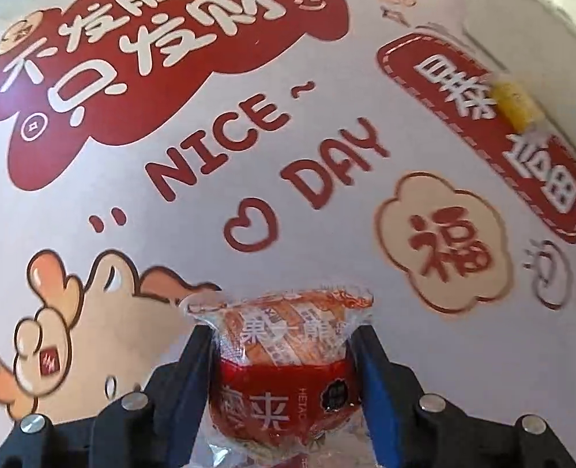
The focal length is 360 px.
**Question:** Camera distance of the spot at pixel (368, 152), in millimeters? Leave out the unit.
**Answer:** 207

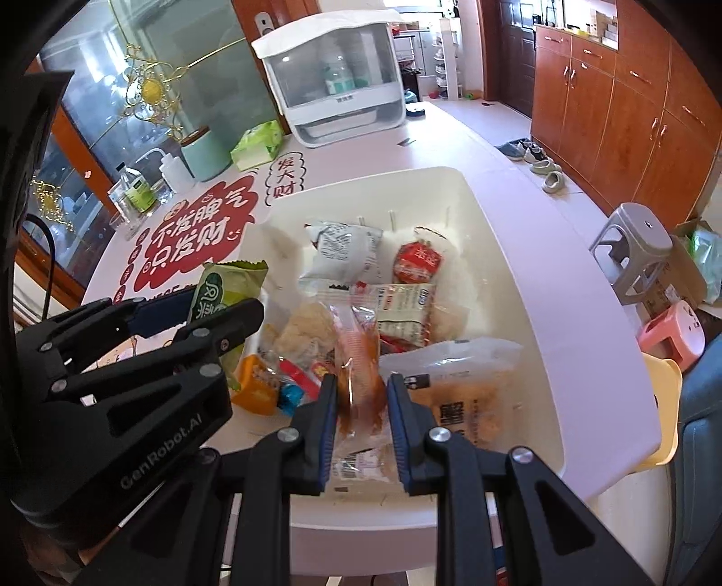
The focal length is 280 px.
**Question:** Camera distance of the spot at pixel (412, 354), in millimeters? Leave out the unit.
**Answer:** 183

